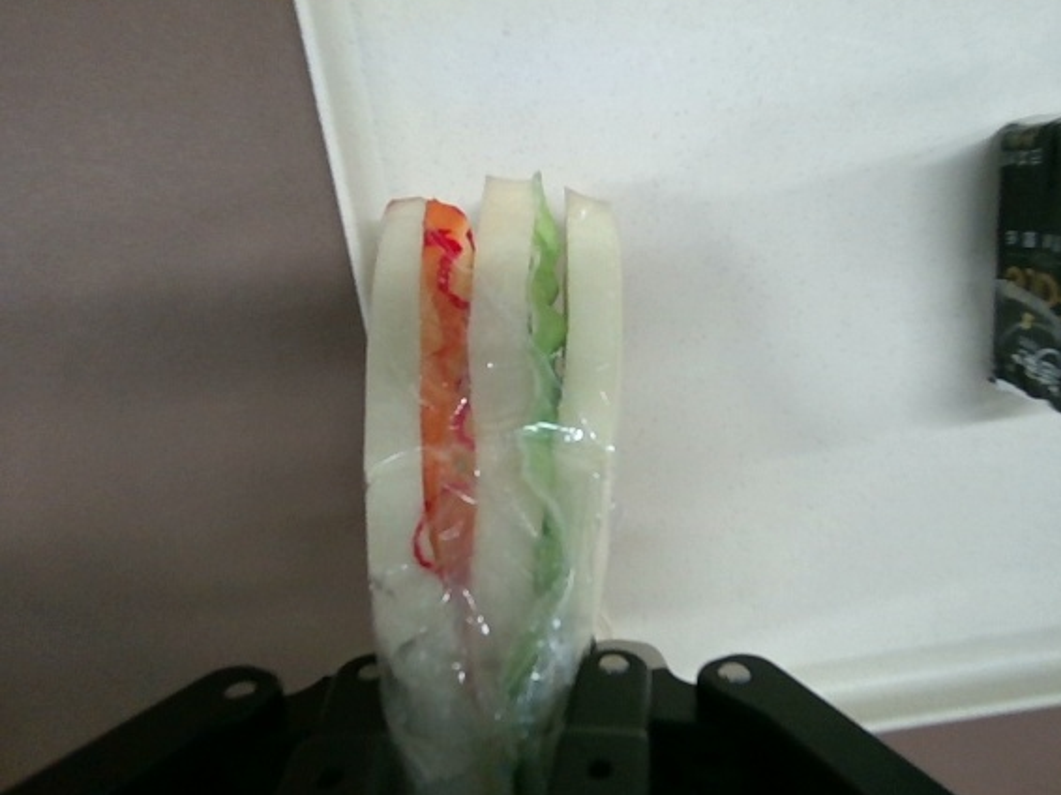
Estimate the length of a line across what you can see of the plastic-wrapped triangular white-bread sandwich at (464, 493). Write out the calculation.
Actual span ~ 4.3 cm
Endpoints: (368, 492), (610, 497)
Span in the image = sqrt((610 - 368)**2 + (497 - 492)**2) = 242 px
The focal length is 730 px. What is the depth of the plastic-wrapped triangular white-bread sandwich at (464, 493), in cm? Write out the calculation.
Distance = focal length * actual span / span in the image = 730 * 4.3 / 242 = 13.0 cm
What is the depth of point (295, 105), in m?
0.19
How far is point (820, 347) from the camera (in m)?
0.21
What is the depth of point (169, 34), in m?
0.19
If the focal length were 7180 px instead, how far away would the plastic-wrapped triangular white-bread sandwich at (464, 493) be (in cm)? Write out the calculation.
Distance = focal length * actual span / span in the image = 7180 * 4.3 / 242 = 127.6 cm
